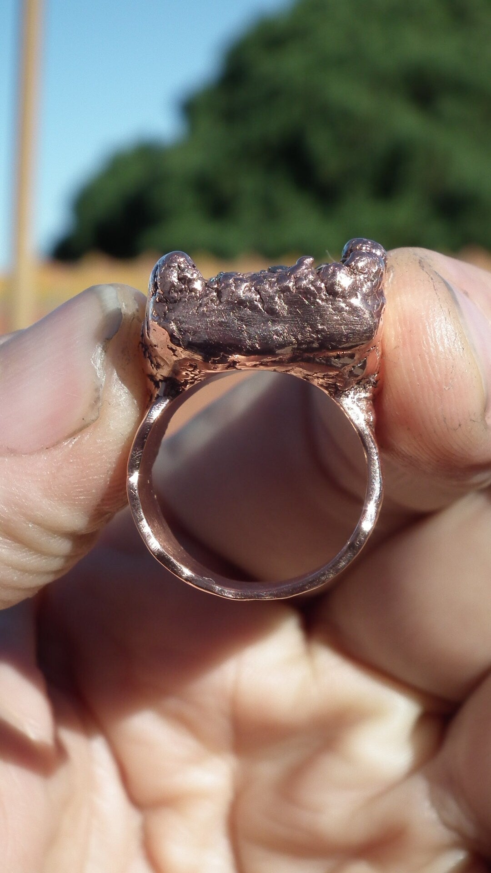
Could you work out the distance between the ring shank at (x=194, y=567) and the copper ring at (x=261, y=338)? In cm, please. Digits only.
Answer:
2
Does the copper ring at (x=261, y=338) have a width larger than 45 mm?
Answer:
No.
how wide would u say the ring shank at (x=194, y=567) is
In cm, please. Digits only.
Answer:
2
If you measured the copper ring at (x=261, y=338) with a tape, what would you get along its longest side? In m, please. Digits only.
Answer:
0.03
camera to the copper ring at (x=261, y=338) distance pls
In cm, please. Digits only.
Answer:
9
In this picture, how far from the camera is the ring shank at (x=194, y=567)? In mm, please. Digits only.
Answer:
105
